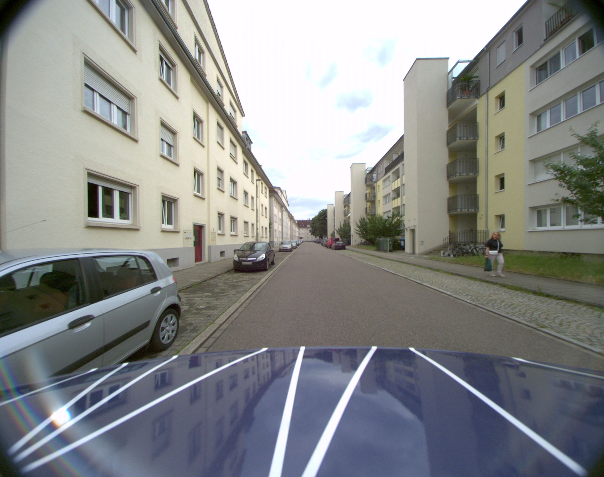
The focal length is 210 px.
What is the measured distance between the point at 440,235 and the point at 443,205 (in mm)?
2455

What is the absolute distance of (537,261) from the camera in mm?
10038

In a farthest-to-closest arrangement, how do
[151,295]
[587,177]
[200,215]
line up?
[200,215] → [587,177] → [151,295]

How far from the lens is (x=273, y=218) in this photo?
4097 centimetres

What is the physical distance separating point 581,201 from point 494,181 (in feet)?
27.5

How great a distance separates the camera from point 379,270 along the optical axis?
11.2 m

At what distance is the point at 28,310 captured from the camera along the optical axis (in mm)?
1979

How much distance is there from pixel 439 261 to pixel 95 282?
1527 cm

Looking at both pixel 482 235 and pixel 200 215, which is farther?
pixel 482 235

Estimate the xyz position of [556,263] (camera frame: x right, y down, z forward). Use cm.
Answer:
(1121, 101, 941)

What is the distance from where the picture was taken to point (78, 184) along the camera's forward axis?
18.1 ft

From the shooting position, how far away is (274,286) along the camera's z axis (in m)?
7.63

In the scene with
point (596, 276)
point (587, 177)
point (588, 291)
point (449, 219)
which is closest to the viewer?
point (588, 291)

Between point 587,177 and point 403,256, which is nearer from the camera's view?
point 587,177

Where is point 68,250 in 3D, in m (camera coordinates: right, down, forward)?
(-5.84, 0.24, 5.27)

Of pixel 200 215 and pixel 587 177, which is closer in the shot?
pixel 587 177

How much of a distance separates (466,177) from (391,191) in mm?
17072

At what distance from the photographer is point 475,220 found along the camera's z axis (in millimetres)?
18429

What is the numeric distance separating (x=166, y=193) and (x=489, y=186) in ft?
66.6

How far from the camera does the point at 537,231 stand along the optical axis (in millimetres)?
12456

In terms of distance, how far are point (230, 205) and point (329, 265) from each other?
906 centimetres

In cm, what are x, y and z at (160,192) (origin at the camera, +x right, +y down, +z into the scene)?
(-581, -196, 863)

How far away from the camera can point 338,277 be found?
896 cm
